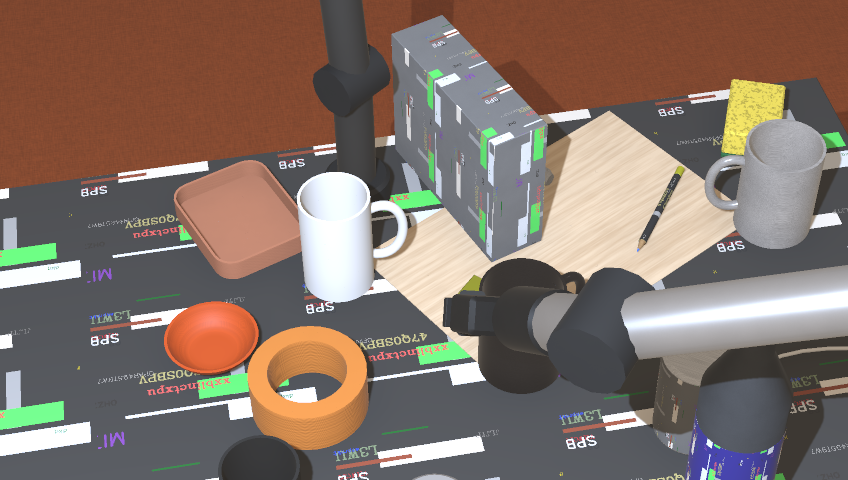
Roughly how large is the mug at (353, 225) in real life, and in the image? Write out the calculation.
True span ~ 12.7 cm
Edge pixels: (348, 174), (360, 295)
Span in the image = sqrt((360 - 348)**2 + (295 - 174)**2) = 122 px
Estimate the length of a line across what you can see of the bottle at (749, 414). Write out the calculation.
True span ~ 7.3 cm
Edge pixels: (697, 406), (787, 421)
Span in the image = sqrt((787 - 697)**2 + (421 - 406)**2) = 91 px
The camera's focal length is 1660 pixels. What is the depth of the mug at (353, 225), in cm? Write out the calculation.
Distance = focal length * true span / span in the image = 1660 * 12.7 / 122 = 172.8 cm
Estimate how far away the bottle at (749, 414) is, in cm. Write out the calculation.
Distance = focal length * true span / span in the image = 1660 * 7.3 / 91 = 133.2 cm
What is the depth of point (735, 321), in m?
1.075
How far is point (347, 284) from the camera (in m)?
1.675
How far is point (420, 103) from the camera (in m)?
1.734
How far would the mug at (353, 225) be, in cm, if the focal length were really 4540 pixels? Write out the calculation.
Distance = focal length * true span / span in the image = 4540 * 12.7 / 122 = 472.6 cm
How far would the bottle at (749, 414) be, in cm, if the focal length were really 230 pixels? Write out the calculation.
Distance = focal length * true span / span in the image = 230 * 7.3 / 91 = 18.5 cm
